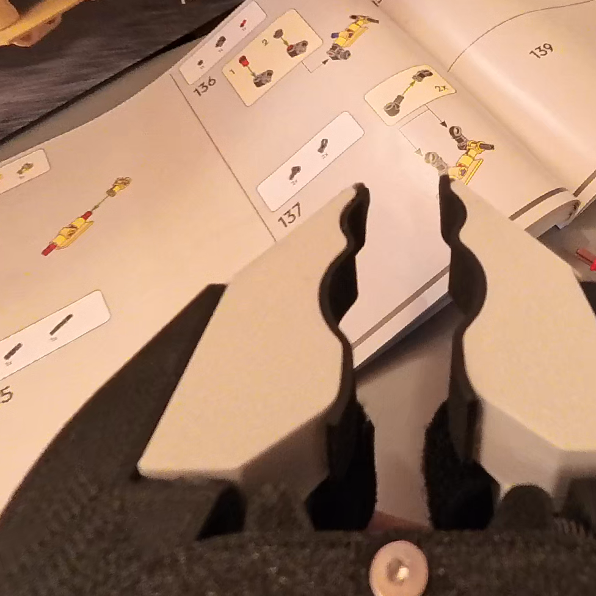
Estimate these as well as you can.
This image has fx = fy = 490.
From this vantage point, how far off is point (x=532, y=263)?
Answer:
About 91 mm.
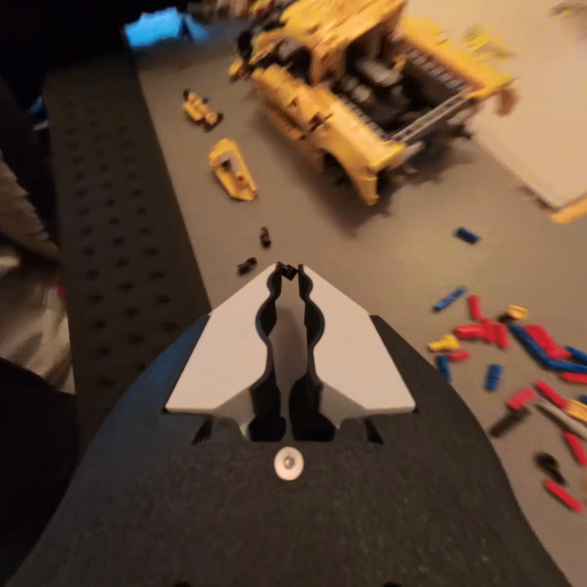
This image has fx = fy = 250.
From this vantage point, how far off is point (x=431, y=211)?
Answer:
About 188 mm.
